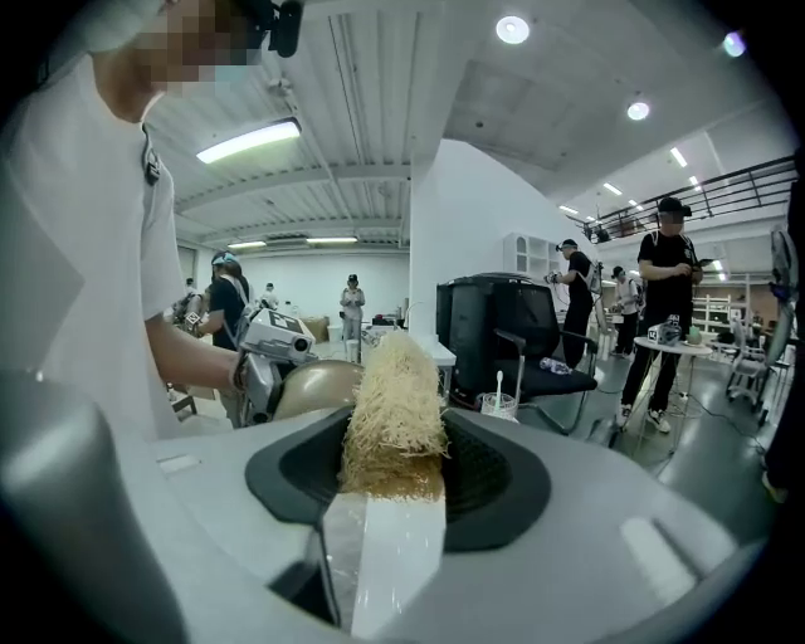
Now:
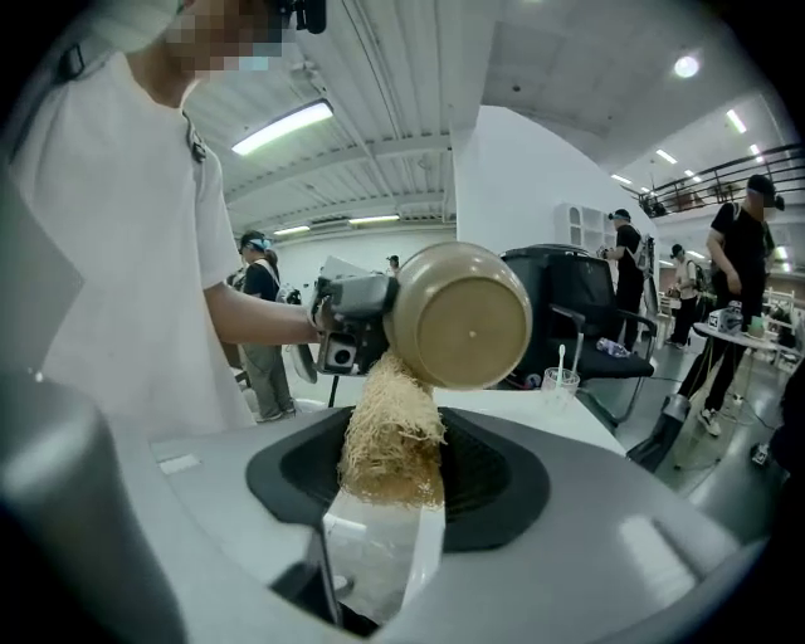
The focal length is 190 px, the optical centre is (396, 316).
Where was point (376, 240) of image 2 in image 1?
[332, 261]
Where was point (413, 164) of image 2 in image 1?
[373, 190]
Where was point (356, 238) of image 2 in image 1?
[312, 257]
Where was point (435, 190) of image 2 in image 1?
[393, 216]
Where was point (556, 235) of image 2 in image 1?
[503, 263]
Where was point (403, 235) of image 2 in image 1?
[358, 258]
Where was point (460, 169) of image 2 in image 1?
[416, 199]
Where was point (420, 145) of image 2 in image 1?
[382, 172]
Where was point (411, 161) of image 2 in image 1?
[372, 187]
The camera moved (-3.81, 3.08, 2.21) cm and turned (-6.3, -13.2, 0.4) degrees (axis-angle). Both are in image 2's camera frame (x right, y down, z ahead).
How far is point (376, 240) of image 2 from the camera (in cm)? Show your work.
Match in image 1: (332, 261)
Lens distortion: small
With the camera's turn undone = (332, 261) rotated by (6.3, 13.2, -0.4) degrees = (376, 241)
Shift in y = 241 - 240 = 1 px, too small to triangulate
Depth by eye ≈ 517.8 cm
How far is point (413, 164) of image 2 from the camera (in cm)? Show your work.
Match in image 1: (373, 190)
Lens distortion: too large to triangulate
Depth by eye ≈ 251.2 cm
